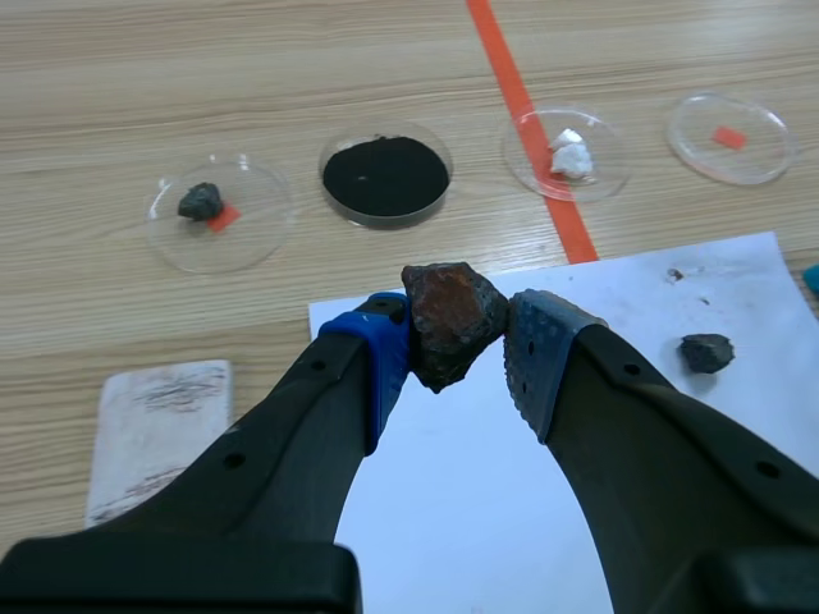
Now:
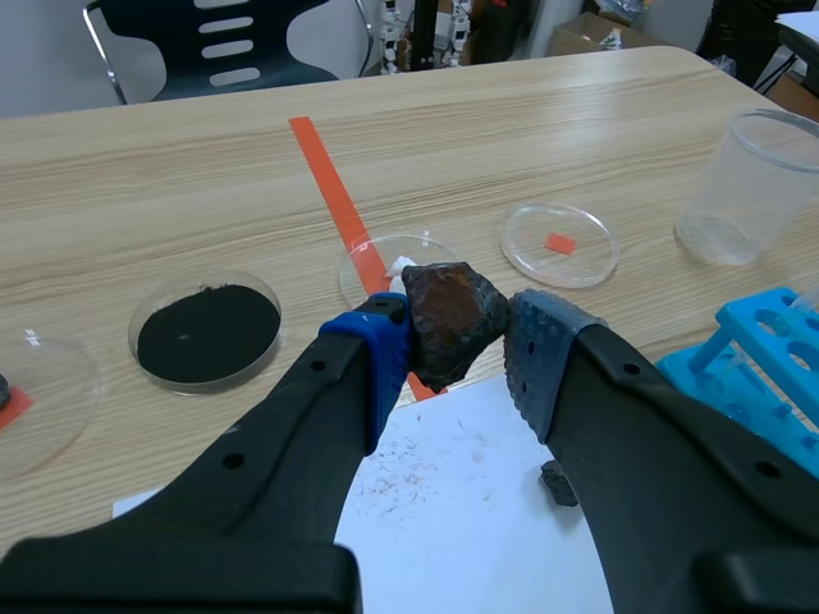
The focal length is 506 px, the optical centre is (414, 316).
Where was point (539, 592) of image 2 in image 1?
hidden
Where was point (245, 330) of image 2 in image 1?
[416, 179]
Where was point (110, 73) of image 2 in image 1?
out of view
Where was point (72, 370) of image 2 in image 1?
[269, 193]
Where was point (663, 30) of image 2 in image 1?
out of view
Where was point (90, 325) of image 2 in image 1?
[281, 157]
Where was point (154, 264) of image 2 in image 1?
[333, 109]
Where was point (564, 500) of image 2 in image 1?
[702, 368]
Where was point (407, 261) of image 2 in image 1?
[572, 135]
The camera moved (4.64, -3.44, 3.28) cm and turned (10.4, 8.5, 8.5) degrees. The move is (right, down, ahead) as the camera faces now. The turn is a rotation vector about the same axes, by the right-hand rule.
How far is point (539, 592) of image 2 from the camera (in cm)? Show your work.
In image 1: hidden, so can't triangulate
Depth ≈ 23.2 cm
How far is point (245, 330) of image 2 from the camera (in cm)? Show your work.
In image 1: (416, 179)
Lens distortion: small
With the camera's turn undone = (416, 179) rotated by (-10.4, -8.5, -8.5) degrees = (328, 279)
Parallax in x = 328 - 245 = 83 px
Pixels from centre = 328 - 414 = -86 px
Depth = (focal length × move right - pixels from centre × move ahead) / parallax = (506 × 4.64 - (-86) × 3.28) / 83 = (2347.84 - (-282.08)) / 83 = 2629.92 / 83 = 31.7 cm
